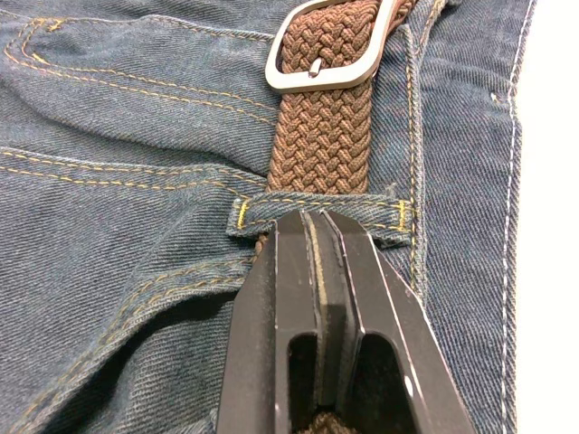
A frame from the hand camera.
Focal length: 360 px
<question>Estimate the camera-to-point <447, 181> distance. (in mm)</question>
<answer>102 millimetres</answer>
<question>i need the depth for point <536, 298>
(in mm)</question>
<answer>84 millimetres</answer>
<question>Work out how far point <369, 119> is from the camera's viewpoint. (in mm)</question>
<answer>107 millimetres</answer>
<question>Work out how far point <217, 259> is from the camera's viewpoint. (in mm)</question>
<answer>92 millimetres</answer>
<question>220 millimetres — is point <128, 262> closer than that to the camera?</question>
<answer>yes</answer>
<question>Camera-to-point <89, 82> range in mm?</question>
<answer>126 millimetres</answer>
